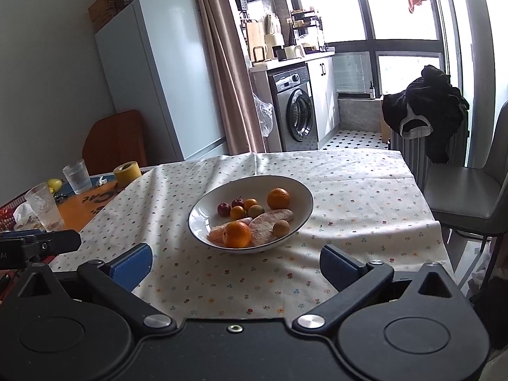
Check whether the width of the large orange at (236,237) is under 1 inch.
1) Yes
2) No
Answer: 2)
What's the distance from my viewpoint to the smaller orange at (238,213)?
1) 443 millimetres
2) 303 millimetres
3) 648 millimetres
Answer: 1)
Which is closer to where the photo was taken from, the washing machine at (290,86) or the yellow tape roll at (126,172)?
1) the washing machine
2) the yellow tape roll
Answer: 2)
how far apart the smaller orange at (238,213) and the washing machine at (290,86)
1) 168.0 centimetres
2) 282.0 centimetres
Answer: 1)
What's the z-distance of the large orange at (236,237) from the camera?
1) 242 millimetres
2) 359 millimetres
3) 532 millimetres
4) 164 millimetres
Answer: 2)
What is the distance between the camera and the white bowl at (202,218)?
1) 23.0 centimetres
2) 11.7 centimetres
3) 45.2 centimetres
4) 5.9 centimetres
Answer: 3)
